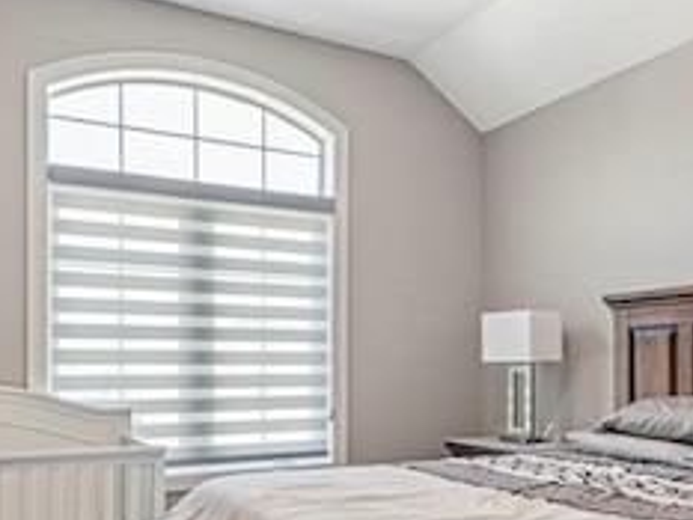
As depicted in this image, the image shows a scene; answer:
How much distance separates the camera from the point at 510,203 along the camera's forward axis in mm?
4966

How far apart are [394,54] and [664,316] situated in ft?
7.85

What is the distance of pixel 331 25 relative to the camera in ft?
15.1

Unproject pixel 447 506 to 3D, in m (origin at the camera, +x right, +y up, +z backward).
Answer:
(0.28, -0.67, -2.04)

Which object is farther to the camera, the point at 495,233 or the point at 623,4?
the point at 495,233

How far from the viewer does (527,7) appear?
164 inches

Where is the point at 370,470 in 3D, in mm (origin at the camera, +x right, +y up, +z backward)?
(93, -743, -2684)

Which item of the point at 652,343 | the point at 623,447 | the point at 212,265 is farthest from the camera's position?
the point at 212,265

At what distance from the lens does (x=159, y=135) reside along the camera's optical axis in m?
4.44

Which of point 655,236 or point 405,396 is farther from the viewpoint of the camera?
point 405,396

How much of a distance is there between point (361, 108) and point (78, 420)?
2391 millimetres

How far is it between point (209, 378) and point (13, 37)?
189 cm

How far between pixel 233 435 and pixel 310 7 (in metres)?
2.33

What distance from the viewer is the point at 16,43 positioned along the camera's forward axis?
4109 mm

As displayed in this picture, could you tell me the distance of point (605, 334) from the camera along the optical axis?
4124 mm

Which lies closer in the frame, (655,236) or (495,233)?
(655,236)

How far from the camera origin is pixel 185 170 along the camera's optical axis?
446 cm

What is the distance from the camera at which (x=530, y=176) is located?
4.80 m

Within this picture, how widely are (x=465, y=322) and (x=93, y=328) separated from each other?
2.24m

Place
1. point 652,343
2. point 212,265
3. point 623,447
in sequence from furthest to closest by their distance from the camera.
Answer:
1. point 212,265
2. point 652,343
3. point 623,447

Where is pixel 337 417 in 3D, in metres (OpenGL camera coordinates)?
(-0.03, -0.94, -4.57)

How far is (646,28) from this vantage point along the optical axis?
3.87m

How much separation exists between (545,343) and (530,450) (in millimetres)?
952
